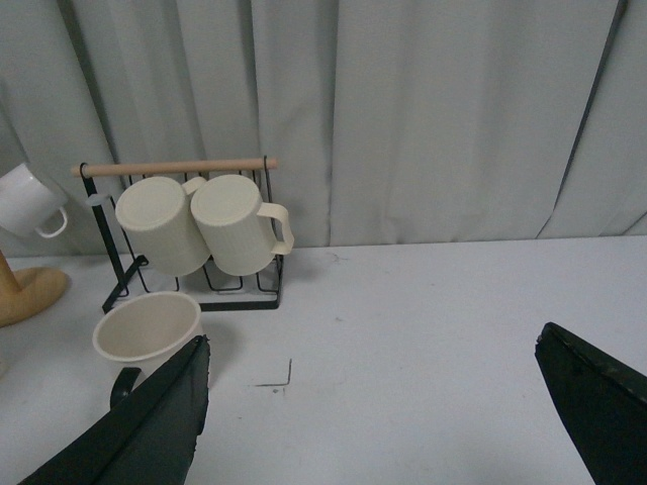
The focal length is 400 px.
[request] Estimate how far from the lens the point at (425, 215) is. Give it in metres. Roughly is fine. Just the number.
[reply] 0.60
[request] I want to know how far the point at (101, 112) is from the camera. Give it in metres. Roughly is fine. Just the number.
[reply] 0.51
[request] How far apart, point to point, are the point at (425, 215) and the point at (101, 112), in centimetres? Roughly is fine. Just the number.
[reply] 46
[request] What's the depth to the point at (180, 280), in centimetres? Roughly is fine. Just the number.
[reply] 55
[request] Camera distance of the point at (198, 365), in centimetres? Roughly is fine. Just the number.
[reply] 9
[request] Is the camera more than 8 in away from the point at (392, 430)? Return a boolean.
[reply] true
